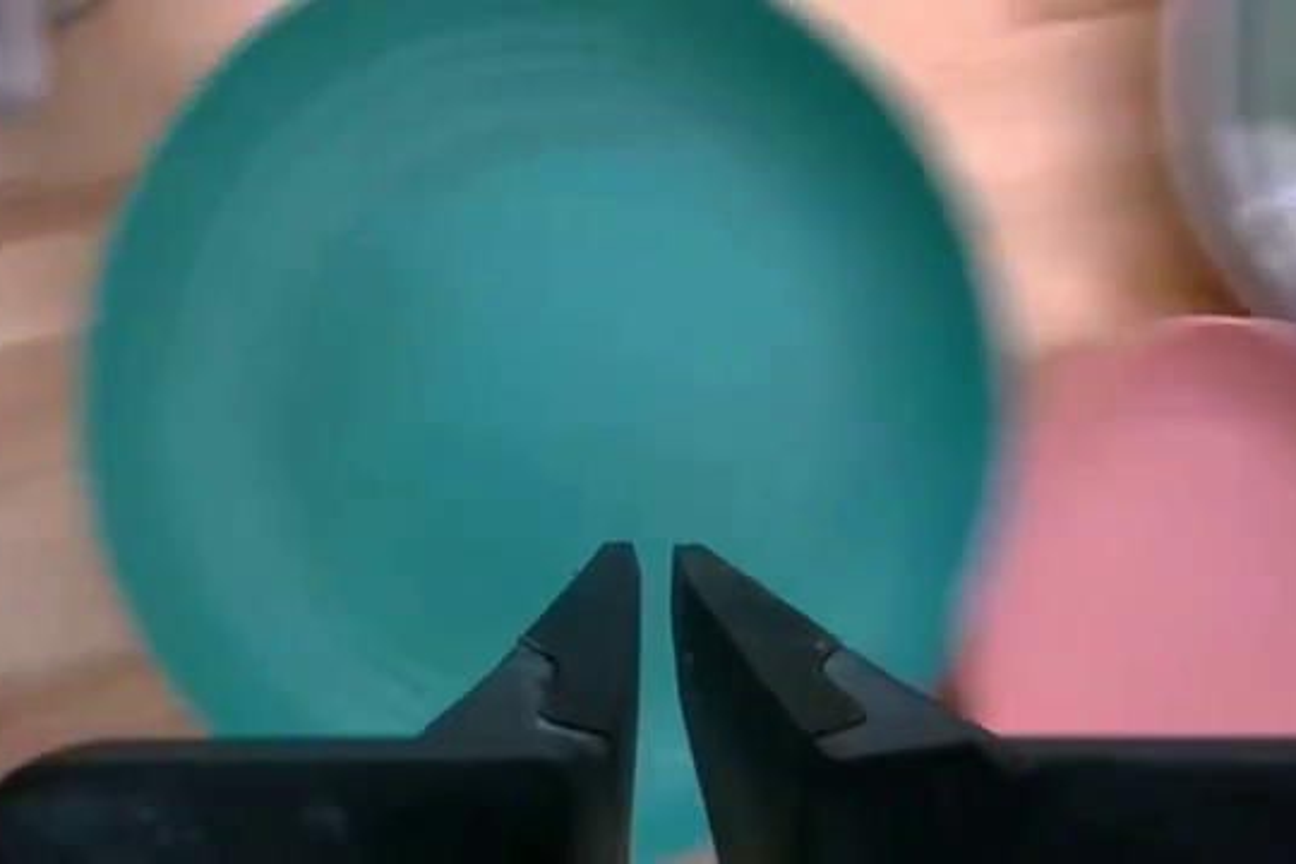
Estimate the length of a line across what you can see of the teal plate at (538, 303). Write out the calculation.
Actual span ≈ 25.6 cm
Opposite edges: (87, 429), (992, 429)
Apparent span = 992 - 87 = 905 px
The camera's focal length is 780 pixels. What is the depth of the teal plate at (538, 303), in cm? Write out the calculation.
Distance = focal length × actual span / apparent span = 780 × 25.6 / 905 = 22.1 cm
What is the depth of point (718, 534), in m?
0.246
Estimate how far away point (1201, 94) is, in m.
0.282
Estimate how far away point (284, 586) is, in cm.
22.0
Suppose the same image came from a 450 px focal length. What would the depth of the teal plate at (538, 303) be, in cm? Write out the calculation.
Distance = focal length × actual span / apparent span = 450 × 25.6 / 905 = 12.7 cm
